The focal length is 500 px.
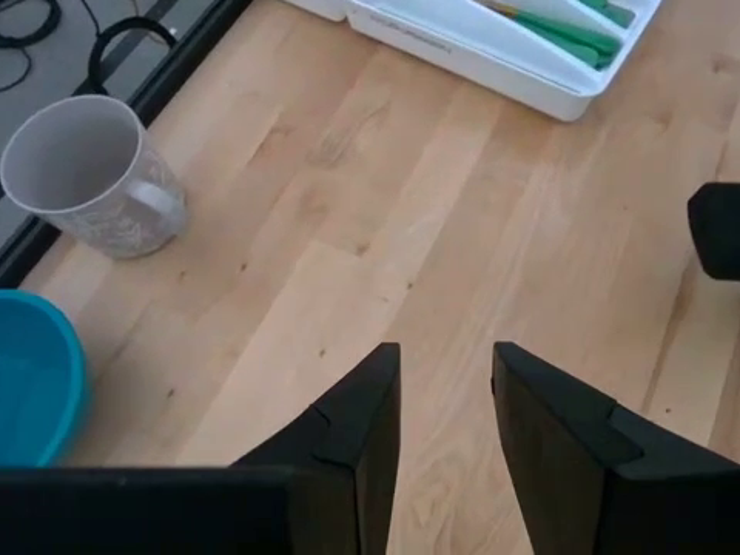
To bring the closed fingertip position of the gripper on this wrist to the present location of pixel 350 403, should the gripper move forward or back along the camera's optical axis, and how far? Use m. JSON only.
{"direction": "back", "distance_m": 0.033}

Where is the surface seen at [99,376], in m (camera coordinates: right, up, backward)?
(-0.209, -0.077, -0.397)

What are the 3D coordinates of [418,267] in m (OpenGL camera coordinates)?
(0.040, 0.008, -0.400)

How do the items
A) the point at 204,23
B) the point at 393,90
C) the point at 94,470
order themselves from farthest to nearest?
the point at 204,23, the point at 393,90, the point at 94,470

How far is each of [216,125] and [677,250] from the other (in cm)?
41.8

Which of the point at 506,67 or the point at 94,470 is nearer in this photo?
the point at 94,470

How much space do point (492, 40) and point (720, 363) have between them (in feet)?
1.08

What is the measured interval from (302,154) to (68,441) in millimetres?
284

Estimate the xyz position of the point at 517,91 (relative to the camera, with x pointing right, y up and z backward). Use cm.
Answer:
(13.1, 16.5, -43.6)

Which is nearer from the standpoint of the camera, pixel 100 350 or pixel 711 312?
pixel 711 312

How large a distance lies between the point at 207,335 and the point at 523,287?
25.0cm

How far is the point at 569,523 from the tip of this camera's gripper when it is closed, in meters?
0.04

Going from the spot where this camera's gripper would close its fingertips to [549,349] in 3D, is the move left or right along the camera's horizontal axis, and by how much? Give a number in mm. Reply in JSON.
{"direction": "right", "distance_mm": 117}

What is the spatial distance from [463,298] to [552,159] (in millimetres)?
151

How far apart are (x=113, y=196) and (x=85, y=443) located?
7.21 inches

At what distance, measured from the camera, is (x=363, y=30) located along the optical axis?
48.9cm

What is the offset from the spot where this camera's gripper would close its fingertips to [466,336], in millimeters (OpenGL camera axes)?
(57, -24, -264)

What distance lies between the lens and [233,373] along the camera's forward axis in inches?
15.14

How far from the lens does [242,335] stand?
39.5cm

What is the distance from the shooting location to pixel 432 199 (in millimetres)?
423

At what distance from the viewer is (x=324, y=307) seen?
396 millimetres

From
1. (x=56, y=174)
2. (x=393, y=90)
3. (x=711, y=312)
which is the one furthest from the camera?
(x=393, y=90)

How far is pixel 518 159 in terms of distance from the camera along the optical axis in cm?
42.7

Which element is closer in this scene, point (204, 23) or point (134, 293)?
point (134, 293)

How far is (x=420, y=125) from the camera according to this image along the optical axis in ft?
1.49

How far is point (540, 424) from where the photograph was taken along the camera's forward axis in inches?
3.00

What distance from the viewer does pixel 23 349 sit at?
1.248ft
